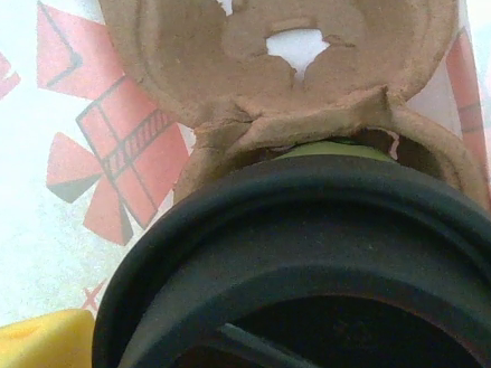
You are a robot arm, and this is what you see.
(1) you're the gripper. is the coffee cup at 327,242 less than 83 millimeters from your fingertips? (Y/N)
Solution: Y
